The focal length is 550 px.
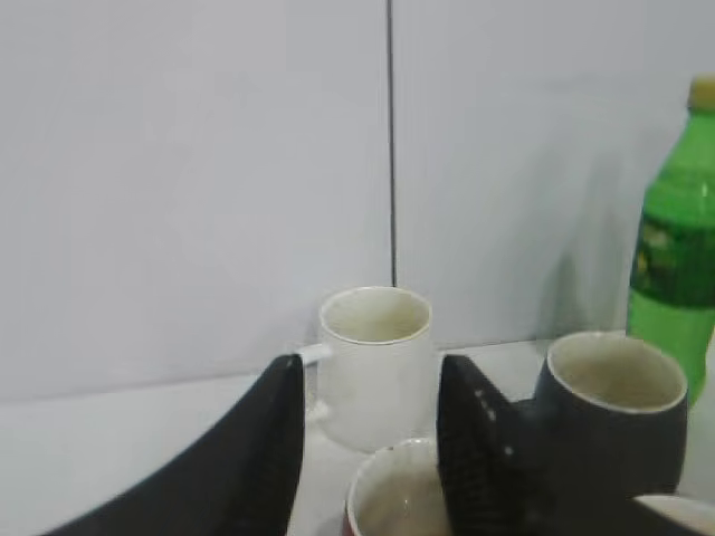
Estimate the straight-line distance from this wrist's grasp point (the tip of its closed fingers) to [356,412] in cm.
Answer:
26.7

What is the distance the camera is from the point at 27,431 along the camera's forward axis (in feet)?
1.347

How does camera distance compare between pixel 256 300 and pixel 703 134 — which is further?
pixel 256 300

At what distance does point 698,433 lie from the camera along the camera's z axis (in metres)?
0.395

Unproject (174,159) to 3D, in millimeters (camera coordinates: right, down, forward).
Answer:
(-130, -65, 394)

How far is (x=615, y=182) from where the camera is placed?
46.5 cm

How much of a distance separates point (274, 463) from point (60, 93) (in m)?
0.359

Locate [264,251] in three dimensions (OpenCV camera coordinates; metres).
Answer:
(-0.073, 0.002, 0.432)

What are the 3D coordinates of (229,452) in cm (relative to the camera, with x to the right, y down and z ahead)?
(-1.8, 2.9, 7.9)

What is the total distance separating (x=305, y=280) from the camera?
1.469ft

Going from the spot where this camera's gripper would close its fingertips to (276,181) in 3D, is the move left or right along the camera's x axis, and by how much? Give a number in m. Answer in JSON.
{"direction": "left", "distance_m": 0.064}

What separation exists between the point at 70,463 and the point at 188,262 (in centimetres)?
15.8

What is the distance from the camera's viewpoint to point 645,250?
0.380 metres

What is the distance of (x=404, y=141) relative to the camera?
41.9 centimetres

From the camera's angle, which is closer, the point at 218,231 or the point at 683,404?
the point at 683,404

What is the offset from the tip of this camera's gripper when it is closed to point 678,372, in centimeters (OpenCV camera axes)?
(18.5, 3.6, 20.4)

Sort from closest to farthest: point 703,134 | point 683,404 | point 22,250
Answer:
point 683,404 → point 703,134 → point 22,250

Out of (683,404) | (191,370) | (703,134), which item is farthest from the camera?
(191,370)

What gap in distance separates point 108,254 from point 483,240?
29.5cm

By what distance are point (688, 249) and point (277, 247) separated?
28.6 cm

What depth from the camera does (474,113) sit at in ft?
1.379

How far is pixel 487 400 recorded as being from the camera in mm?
96

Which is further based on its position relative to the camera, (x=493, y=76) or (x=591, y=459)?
(x=493, y=76)

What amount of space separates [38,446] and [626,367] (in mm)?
407

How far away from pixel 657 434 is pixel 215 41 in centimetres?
35.6

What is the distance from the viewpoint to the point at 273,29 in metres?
0.374

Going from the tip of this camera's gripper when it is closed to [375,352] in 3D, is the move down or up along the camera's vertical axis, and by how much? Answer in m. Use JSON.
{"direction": "down", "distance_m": 0.031}
